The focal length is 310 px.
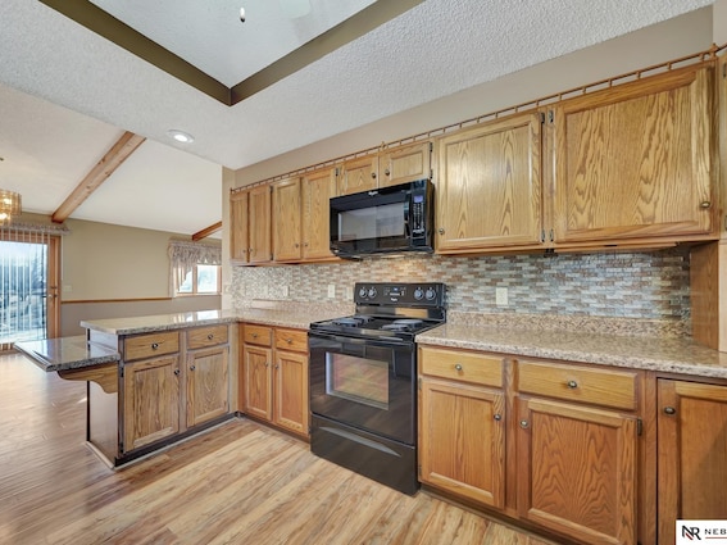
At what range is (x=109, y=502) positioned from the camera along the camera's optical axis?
171cm

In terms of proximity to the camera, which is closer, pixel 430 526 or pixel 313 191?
pixel 430 526

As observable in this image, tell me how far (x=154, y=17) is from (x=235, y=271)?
2.40m

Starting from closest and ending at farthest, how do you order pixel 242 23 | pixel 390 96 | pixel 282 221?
pixel 242 23 → pixel 390 96 → pixel 282 221

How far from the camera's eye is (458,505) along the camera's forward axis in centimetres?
170

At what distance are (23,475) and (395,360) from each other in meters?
2.45

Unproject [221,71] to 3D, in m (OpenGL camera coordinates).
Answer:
(-0.96, 1.35, -2.08)

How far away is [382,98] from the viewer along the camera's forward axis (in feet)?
7.37

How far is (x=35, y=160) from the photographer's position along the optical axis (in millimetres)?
3952

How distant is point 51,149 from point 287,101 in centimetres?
361

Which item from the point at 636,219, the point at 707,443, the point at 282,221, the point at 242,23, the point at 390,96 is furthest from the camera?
the point at 282,221

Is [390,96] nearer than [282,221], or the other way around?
[390,96]

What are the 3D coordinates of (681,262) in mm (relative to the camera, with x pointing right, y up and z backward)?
(1600, 52, -1585)

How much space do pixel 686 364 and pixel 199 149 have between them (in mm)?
3653

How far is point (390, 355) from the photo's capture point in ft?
5.86

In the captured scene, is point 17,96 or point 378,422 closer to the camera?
point 378,422

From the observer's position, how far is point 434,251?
2.02 metres

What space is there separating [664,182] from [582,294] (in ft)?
2.17

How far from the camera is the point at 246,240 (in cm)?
314

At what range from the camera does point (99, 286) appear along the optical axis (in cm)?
605

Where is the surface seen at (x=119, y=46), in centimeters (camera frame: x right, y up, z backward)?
(-134, 124, -170)

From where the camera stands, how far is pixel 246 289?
352 cm

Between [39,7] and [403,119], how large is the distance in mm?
2089
